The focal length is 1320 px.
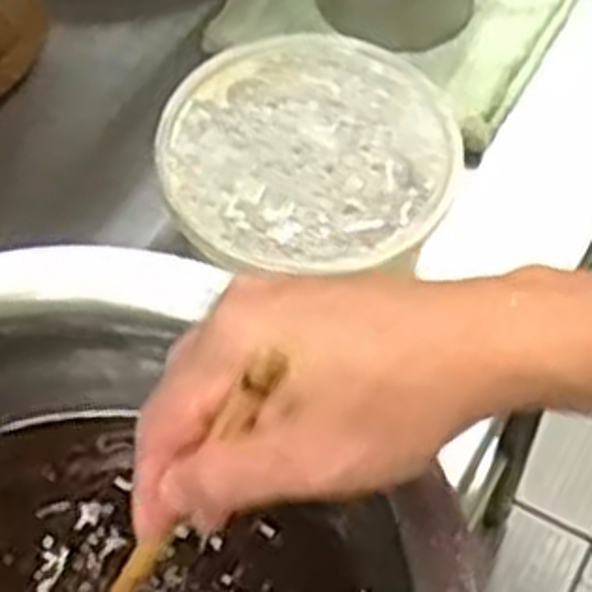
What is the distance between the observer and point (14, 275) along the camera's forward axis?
0.539 m

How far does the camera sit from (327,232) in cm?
62.8

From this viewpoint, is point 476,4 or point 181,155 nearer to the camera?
point 181,155

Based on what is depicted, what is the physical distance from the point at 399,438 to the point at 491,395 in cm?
3.2

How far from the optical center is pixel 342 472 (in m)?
0.411

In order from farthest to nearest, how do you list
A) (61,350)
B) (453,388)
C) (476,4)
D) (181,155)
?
(476,4) → (181,155) → (61,350) → (453,388)

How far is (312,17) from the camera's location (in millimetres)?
811

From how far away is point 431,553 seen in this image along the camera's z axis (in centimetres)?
48.2

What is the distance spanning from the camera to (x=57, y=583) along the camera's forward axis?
0.558m

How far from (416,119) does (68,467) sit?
0.239 metres

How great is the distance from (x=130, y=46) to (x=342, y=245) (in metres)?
0.252

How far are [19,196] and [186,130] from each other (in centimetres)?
13.9

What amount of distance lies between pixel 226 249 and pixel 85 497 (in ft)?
0.424

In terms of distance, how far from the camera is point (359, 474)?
412 mm

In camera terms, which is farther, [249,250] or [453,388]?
[249,250]

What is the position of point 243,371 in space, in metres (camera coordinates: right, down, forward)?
(-0.016, 0.023, 0.410)

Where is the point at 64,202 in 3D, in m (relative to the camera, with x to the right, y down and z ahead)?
(-0.128, -0.053, 0.755)

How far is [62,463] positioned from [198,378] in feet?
0.612

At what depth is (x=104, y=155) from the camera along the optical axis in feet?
2.533

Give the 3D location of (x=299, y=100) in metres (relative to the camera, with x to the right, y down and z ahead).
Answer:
(0.002, -0.100, 0.675)

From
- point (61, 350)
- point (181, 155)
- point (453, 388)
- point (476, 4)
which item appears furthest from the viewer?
point (476, 4)

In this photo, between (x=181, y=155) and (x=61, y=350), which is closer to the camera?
(x=61, y=350)

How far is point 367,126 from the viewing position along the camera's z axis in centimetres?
66.5
